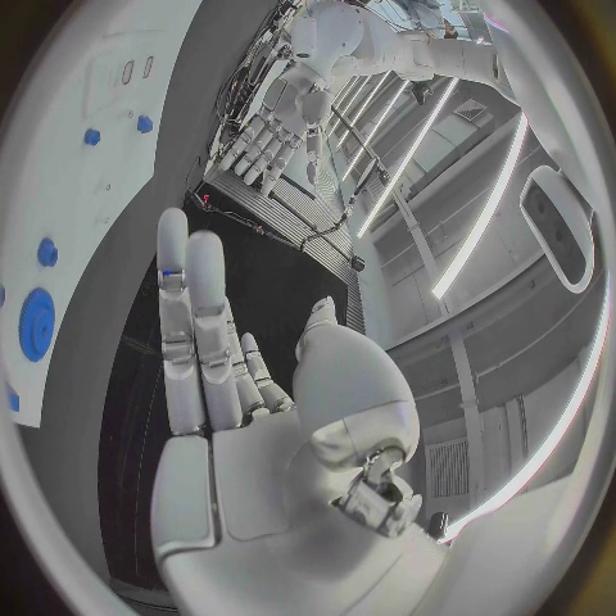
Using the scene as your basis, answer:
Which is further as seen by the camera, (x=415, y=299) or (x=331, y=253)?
(x=415, y=299)

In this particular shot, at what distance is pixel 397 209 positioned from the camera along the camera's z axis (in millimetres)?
2900

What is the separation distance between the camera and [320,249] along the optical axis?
166.3 centimetres

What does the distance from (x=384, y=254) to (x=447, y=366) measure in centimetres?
205.4

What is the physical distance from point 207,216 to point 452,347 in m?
2.331

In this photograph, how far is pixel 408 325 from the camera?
2427 mm

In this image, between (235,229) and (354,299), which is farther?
(354,299)

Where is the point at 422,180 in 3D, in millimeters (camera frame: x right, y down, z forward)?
(2454, -2084, 2649)

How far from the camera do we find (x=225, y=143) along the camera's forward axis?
0.667 metres

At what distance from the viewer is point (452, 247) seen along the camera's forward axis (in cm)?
218.0

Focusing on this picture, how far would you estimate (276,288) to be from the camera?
1.115 m

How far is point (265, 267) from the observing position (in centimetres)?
108.9

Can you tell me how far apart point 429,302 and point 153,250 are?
3067 millimetres

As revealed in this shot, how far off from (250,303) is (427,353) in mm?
2315

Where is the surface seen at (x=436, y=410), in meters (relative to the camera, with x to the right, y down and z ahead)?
(1.811, 1.099, 1.754)

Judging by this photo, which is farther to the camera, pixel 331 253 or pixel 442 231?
pixel 442 231

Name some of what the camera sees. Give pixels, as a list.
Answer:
- board (77, 154)

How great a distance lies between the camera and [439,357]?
6.044ft
